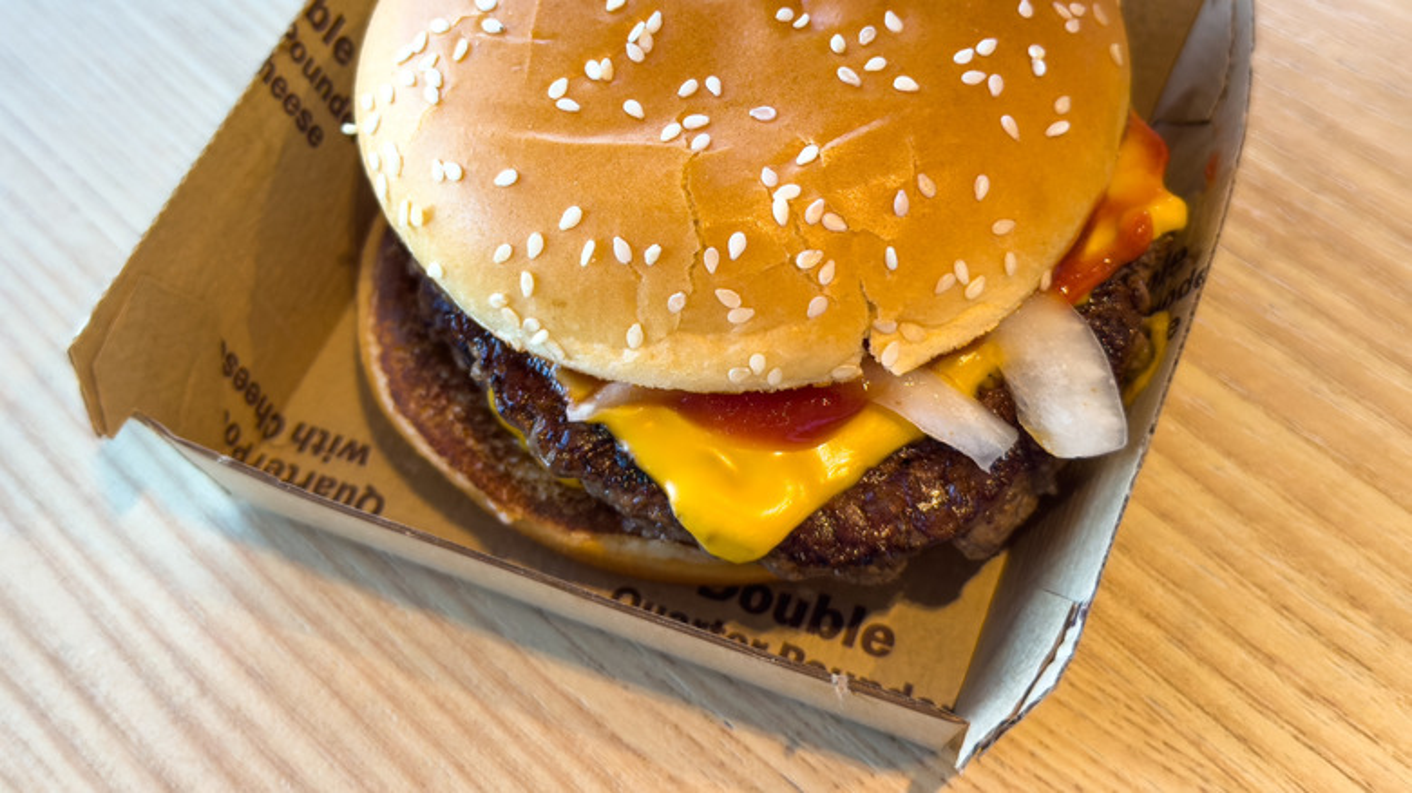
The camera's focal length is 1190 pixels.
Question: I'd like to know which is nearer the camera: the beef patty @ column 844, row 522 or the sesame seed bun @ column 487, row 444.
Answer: The beef patty.

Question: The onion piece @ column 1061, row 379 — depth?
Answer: 15.9 centimetres.

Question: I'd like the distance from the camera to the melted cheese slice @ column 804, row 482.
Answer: 15.9 centimetres.

